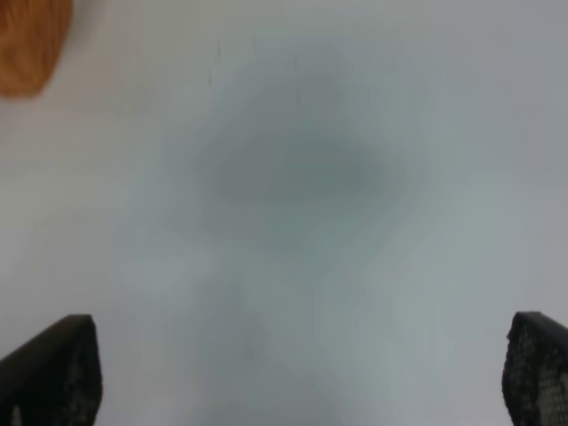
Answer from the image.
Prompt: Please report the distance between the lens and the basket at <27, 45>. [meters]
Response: 0.398 m

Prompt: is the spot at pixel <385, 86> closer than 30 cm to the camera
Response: no

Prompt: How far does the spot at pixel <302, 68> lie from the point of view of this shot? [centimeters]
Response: 46.6 cm

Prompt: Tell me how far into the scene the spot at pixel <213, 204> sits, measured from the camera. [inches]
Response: 16.0 in

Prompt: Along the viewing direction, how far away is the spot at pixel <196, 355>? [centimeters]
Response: 35.7 cm

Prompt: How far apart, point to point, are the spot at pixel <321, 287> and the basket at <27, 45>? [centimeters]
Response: 27.7 cm

